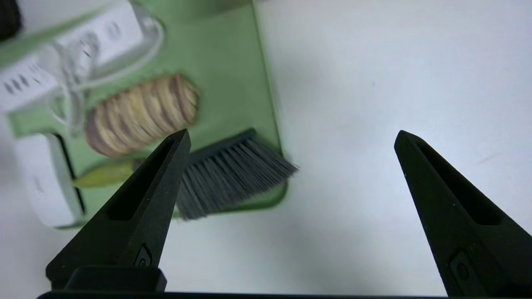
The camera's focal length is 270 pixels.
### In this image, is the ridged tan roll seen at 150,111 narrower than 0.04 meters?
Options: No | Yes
No

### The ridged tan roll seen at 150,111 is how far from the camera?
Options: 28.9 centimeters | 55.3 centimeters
28.9 centimeters

